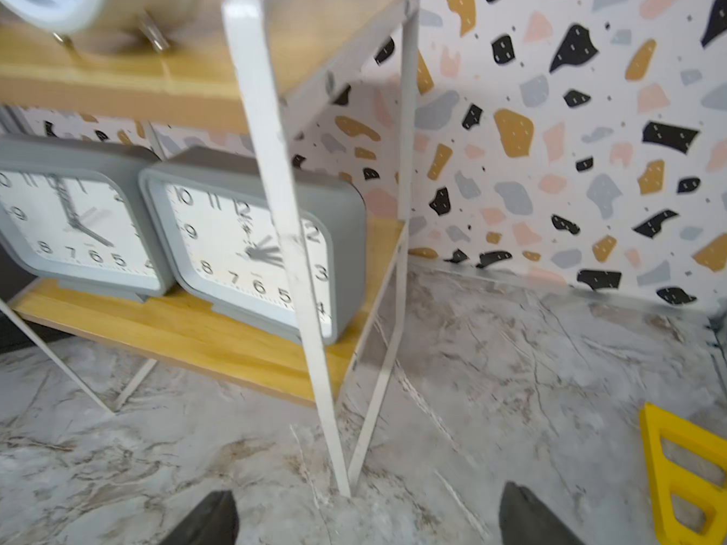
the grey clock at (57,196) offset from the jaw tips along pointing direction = 20.2 centimeters.
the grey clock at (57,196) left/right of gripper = Left.
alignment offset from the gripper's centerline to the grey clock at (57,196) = 22.9 centimeters to the left / 3.2 centimeters up.
